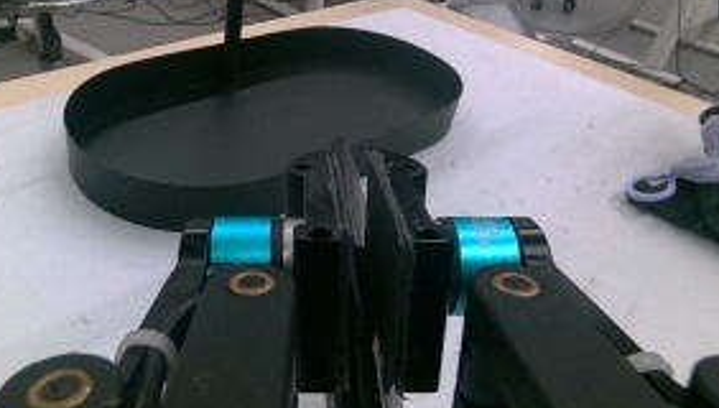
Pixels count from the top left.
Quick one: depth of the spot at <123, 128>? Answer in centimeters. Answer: It's about 35 cm away.
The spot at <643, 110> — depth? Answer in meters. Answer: I'd estimate 0.52 m.
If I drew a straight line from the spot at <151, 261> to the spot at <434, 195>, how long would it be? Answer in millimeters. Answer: roughly 176 mm
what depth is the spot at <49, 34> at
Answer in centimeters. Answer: It's about 100 cm away.
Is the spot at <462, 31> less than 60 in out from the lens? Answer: Yes
